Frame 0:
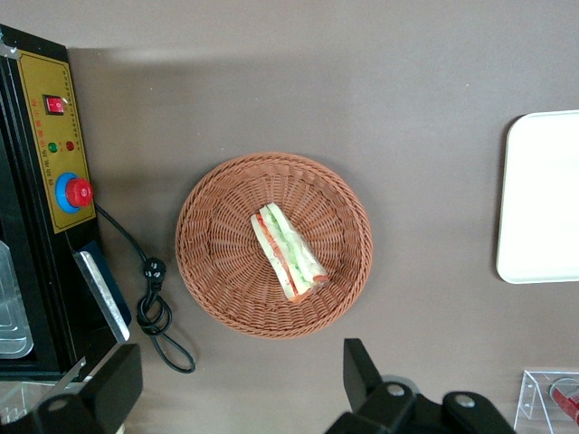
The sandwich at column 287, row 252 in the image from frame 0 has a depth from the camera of 52 centimetres.
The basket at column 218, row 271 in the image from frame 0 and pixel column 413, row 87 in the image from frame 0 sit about 41 centimetres from each other.
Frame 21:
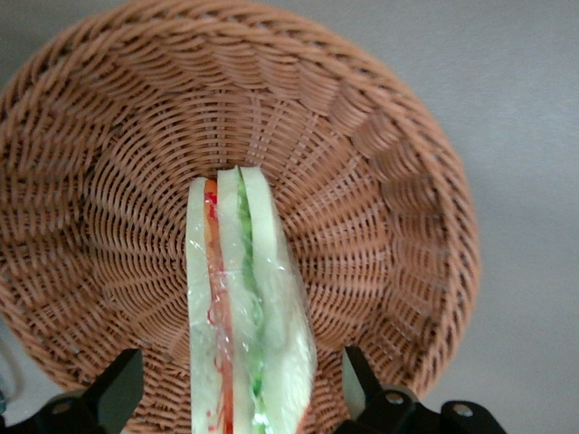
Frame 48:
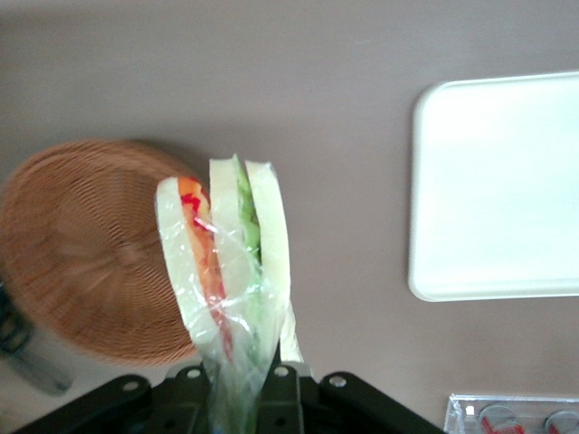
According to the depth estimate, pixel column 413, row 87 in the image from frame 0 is 51 centimetres from the camera.
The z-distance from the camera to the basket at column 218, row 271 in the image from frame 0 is 57 centimetres.
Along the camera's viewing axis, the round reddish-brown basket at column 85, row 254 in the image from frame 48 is 45 centimetres out.
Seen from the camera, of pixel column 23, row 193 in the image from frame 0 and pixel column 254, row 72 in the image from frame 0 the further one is pixel column 254, row 72 in the image from frame 0.
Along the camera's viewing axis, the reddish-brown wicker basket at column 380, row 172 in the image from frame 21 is 21 centimetres out.
